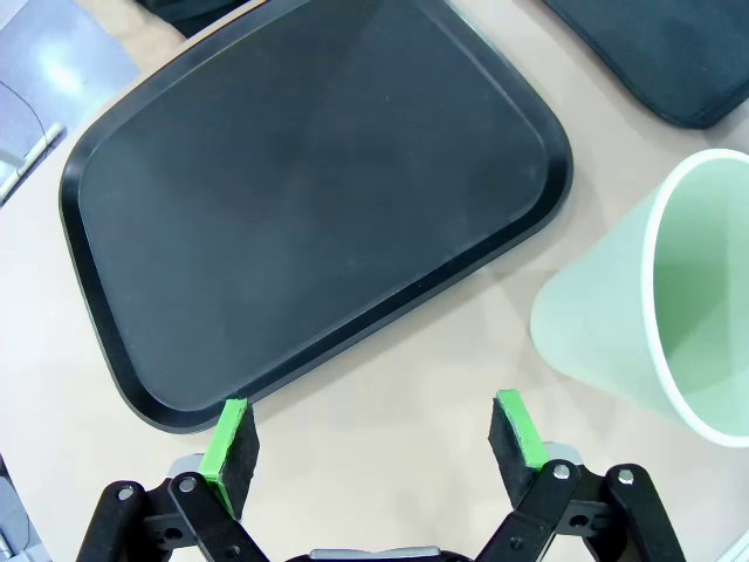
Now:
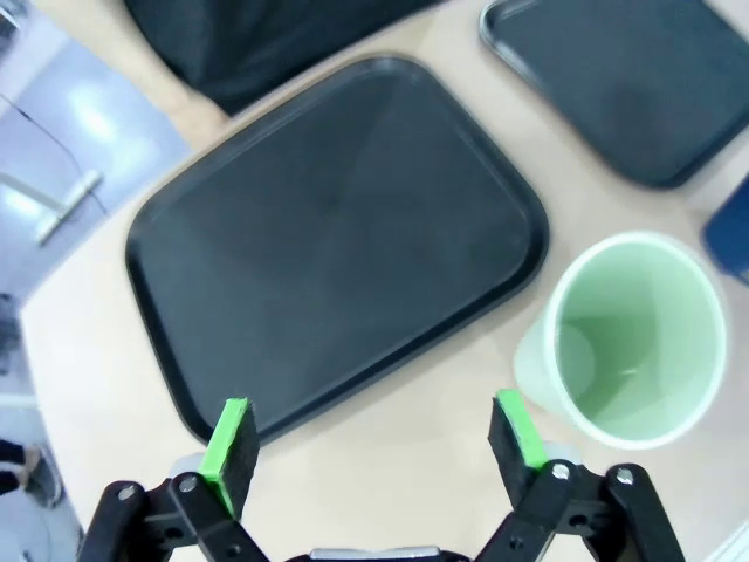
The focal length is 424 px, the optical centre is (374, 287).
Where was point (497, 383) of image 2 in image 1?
[510, 345]
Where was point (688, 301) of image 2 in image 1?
out of view
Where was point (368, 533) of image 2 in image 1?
[350, 530]
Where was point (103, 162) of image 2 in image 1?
[66, 114]
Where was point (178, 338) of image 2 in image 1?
[117, 292]
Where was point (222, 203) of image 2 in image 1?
[172, 126]
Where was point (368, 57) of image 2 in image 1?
out of view
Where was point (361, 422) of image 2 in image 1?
[339, 393]
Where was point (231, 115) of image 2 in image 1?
[189, 36]
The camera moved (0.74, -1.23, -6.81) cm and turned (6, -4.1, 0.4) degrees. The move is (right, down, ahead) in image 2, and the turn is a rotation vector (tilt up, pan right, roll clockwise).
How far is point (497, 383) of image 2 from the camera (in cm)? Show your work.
Same point in image 1: (510, 345)
Lens distortion: small
Corrected for the turn = (510, 345) rotated by (-6, 4.1, -0.4) degrees = (548, 392)
Shift in x = 548 - 497 = 51 px
Pixels from centre = 548 - 374 = 174 px
Depth = (focal length * move right - pixels from centre * move ahead) / shift = (424 * 0.74 - 174 * (-6.81)) / 51 = (313.76 - (-1184.94)) / 51 = 1498.7 / 51 = 29.4 cm
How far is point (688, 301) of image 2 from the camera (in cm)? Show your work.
Same point in image 1: out of view, so can't triangulate
Depth by eye ~ 16.1 cm
